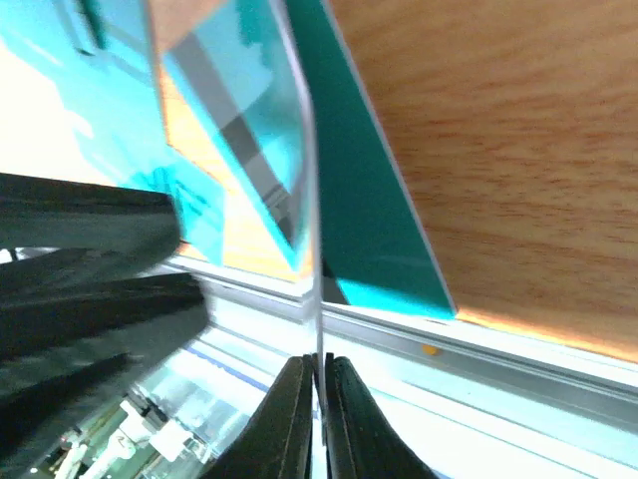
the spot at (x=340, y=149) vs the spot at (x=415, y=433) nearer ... the spot at (x=340, y=149)
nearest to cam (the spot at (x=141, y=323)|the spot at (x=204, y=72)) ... the spot at (x=141, y=323)
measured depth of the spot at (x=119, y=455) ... 1.198 m
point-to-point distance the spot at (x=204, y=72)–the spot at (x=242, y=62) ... 0.014 m
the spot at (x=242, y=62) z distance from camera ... 0.084 m
